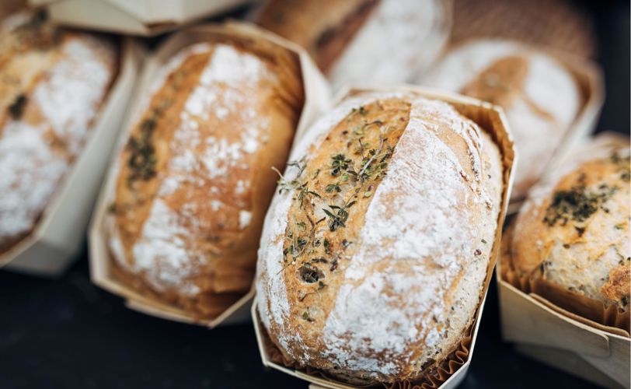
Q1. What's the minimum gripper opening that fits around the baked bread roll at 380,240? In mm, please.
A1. Maybe 108 millimetres.

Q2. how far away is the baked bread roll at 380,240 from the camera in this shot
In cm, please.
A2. 29.6 centimetres from the camera.

